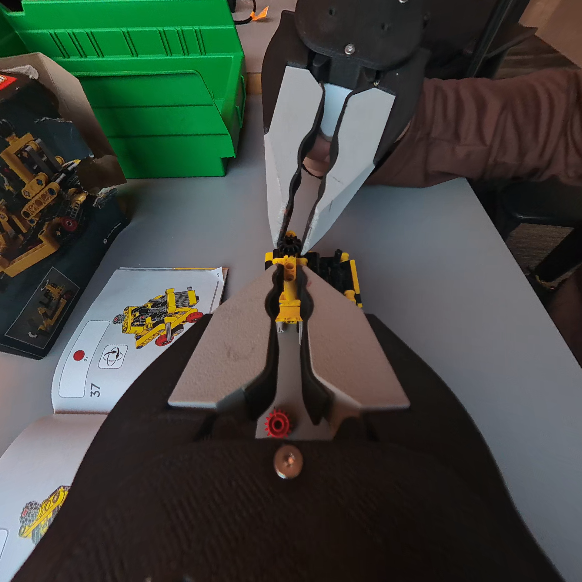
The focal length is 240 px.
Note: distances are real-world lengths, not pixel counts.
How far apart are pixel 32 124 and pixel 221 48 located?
11.63 inches

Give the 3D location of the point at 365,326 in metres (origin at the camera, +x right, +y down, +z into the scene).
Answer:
(0.027, 0.013, 0.090)

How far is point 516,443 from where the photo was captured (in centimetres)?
15.4

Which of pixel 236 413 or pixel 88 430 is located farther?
pixel 88 430

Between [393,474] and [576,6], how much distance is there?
4.595 metres

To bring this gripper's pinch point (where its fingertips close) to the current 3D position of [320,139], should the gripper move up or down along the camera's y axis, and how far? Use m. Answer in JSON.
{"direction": "up", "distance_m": 0.098}

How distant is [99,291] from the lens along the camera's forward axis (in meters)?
0.212

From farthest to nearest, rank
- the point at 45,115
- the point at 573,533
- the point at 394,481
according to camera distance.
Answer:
the point at 45,115
the point at 573,533
the point at 394,481

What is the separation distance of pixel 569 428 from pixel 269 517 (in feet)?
0.731

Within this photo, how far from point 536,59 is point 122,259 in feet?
12.032

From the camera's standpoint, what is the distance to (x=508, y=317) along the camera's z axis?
0.646ft

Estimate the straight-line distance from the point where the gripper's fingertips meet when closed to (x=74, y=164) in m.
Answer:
0.177

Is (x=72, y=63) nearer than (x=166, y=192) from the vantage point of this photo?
No

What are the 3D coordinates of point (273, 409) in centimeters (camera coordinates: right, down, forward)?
(-1.1, 7.8, 16.1)

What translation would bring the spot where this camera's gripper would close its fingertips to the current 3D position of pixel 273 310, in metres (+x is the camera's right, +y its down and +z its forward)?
(-0.008, 0.024, -0.040)

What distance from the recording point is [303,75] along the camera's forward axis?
0.139 m

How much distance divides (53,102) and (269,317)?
0.681ft

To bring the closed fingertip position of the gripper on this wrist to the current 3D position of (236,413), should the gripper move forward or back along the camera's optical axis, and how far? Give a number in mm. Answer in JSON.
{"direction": "back", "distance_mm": 85}

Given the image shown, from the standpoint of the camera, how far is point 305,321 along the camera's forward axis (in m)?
0.106

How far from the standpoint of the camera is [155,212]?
0.259m

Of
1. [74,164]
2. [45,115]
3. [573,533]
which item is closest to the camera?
[573,533]

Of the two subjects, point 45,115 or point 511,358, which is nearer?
point 45,115

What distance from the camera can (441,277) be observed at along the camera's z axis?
0.216m

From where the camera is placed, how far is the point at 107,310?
0.191 m

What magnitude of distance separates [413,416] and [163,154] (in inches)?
12.26

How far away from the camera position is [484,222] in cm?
24.7

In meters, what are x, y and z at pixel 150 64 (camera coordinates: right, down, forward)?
(-0.193, -0.313, 0.337)
